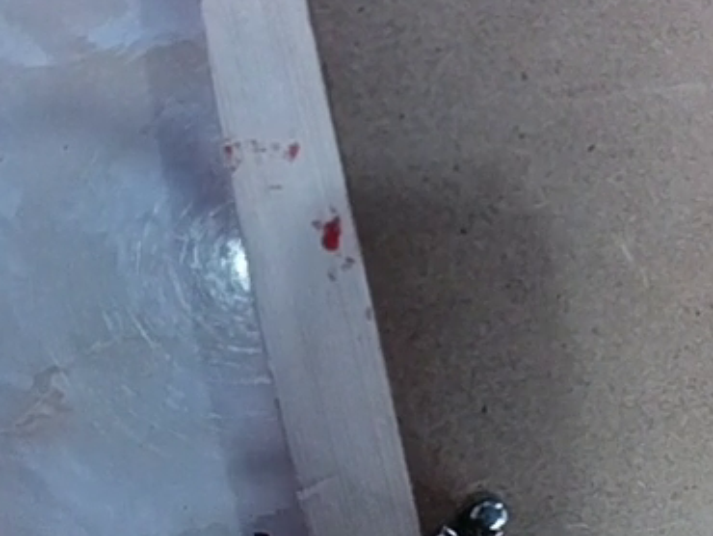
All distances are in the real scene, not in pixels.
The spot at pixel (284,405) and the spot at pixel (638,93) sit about 3 inches from each other.
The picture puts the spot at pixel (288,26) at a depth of 4 inches.
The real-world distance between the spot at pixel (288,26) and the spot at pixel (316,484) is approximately 3 inches.
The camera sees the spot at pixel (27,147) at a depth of 4 inches.
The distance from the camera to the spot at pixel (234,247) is 4 inches.
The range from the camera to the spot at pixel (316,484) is 4 inches.
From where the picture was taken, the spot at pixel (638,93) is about 4 inches away.
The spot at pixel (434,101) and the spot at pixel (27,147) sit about 3 inches from each other.
